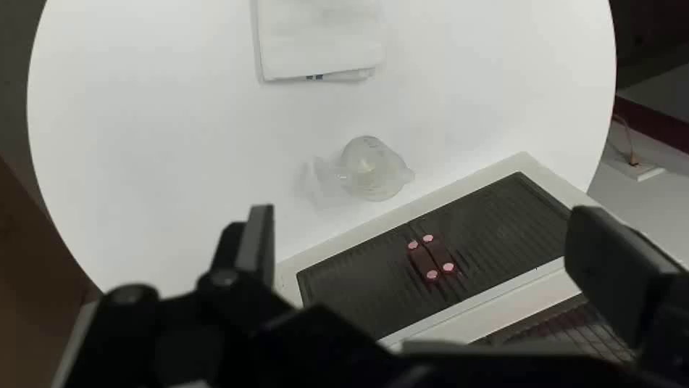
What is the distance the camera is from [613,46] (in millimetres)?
866

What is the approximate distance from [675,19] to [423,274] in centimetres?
145.8

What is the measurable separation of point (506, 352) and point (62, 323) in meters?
1.593

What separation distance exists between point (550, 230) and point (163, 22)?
0.598 metres

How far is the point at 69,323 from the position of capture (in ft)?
4.852

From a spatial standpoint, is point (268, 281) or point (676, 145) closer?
point (268, 281)

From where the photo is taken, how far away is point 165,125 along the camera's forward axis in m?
0.755

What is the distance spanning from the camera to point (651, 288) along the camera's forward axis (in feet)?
0.419

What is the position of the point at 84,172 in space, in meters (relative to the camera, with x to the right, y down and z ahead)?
(-0.380, -0.032, 0.759)

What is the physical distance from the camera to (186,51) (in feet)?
2.362

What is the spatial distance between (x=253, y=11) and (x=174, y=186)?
0.933 feet

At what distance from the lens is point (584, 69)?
86.8 centimetres

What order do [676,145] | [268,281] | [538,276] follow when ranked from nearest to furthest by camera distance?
[268,281] < [538,276] < [676,145]

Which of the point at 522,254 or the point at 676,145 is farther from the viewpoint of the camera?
the point at 676,145

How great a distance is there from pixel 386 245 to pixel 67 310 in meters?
1.097

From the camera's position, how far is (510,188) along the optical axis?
0.850m

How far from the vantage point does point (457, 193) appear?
2.907ft

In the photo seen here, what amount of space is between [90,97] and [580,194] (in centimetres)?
70.6

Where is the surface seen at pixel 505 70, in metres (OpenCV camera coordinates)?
(0.252, -0.194, 0.839)

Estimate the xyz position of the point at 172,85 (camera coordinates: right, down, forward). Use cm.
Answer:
(-24.3, -15.3, 73.5)

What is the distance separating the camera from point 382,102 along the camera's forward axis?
32.00 inches

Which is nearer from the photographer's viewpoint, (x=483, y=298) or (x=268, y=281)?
(x=268, y=281)

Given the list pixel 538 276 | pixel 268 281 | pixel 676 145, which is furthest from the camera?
pixel 676 145
